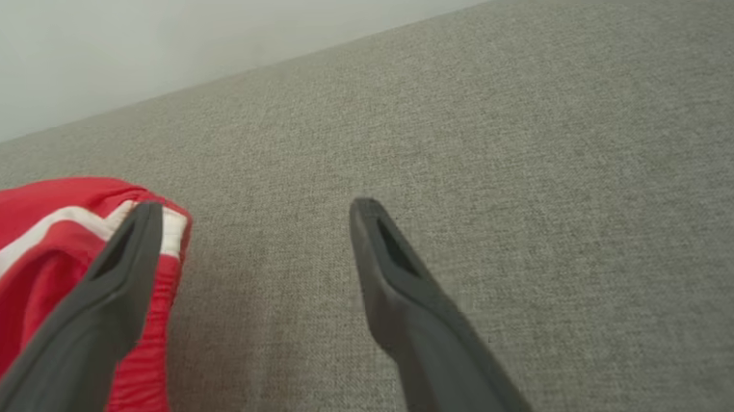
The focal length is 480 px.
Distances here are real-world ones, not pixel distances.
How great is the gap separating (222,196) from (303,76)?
0.361ft

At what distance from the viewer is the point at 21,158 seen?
31.5cm

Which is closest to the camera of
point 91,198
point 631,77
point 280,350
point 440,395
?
point 440,395

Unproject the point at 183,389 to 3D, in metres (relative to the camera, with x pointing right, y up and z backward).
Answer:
(-0.059, -0.060, -0.151)

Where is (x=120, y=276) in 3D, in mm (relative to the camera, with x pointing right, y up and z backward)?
(-42, -13, -77)

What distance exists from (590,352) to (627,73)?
0.13m

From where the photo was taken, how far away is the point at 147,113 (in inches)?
12.40

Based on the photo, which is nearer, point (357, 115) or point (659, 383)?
point (659, 383)

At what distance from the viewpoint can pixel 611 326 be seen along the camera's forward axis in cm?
14.2

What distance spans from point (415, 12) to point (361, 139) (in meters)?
0.27

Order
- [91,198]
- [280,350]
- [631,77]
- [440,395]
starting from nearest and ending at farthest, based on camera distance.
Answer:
1. [440,395]
2. [91,198]
3. [280,350]
4. [631,77]

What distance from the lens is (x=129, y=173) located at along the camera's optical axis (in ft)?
0.81

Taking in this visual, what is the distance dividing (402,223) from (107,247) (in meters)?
0.11

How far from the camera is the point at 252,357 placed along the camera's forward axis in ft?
0.50

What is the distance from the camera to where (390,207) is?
185mm

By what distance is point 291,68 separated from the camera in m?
0.30

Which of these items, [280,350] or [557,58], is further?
[557,58]

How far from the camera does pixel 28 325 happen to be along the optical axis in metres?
0.10

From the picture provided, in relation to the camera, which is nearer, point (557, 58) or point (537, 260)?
point (537, 260)

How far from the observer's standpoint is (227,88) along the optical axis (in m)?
0.31

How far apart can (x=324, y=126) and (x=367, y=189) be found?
0.180 feet

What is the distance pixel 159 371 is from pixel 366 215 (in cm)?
5.9

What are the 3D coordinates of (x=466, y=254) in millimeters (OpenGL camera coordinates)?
(31, -15, -165)
